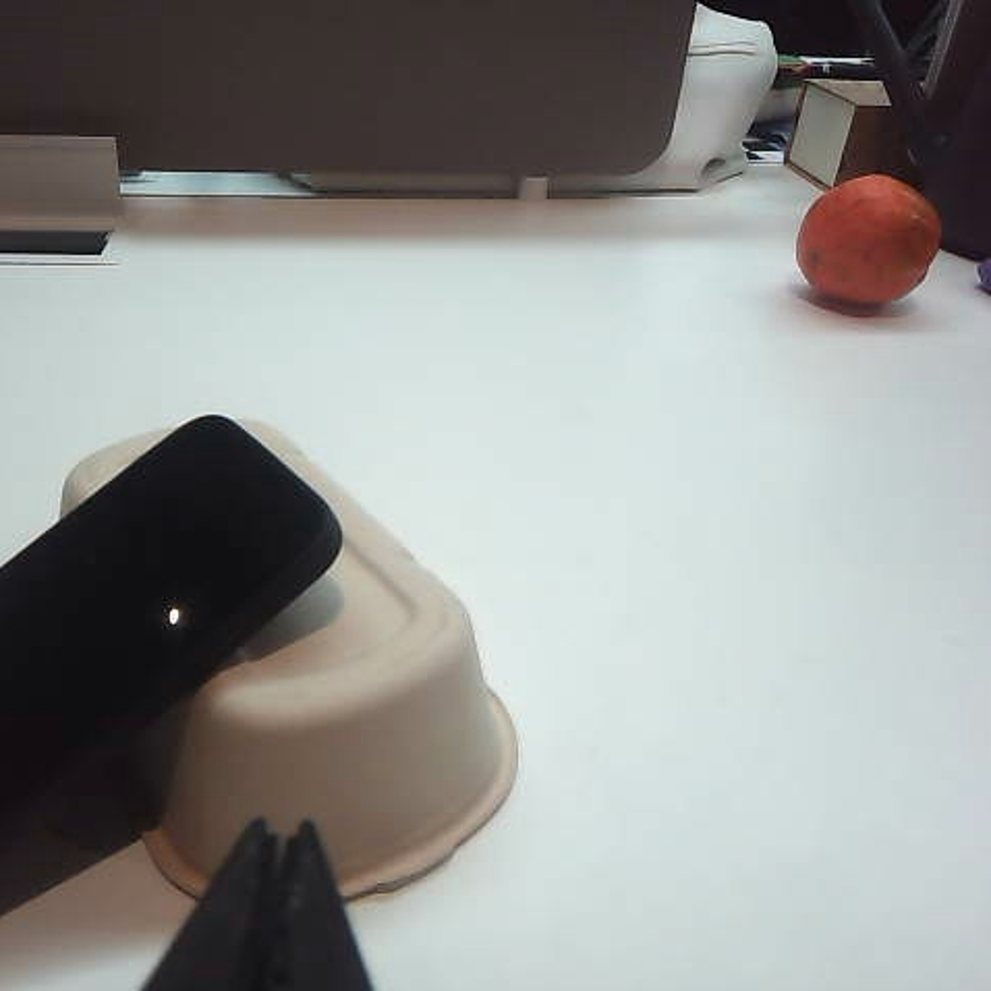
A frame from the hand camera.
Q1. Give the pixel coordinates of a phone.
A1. 48,683

